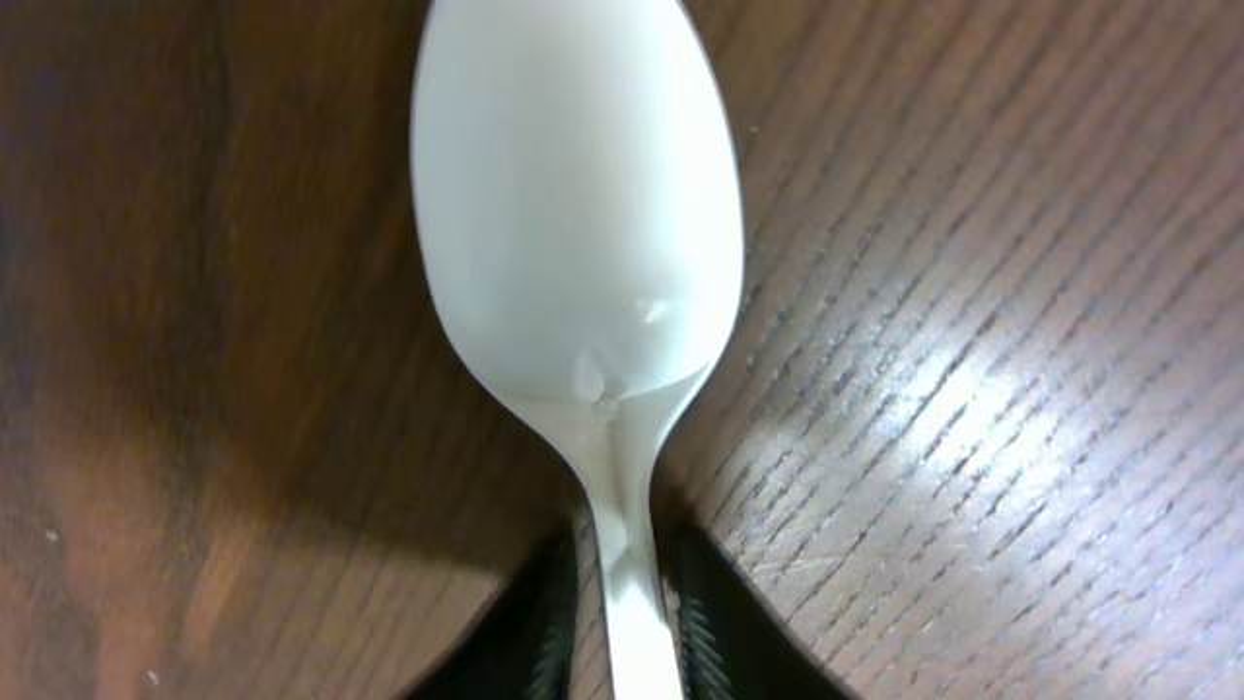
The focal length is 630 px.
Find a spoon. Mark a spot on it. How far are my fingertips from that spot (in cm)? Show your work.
Where the fingertips would meet: at (615, 579), depth ≈ 9.5 cm
Spoon: at (572, 152), depth ≈ 7.2 cm
Ahead = object depth - fingertip depth = 7.2 - 9.5 = -2.3 cm
Right of the fingertips ≈ -0.5 cm
Down from the fingertips ≈ -5.7 cm
Straight-line distance = √(ahead² + right² + down²) = √((-2.3)² + (-0.5)² + (-5.7)²) = 6.2 cm
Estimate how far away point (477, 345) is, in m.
0.081
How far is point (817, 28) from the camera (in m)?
0.068
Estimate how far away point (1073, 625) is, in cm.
9.9
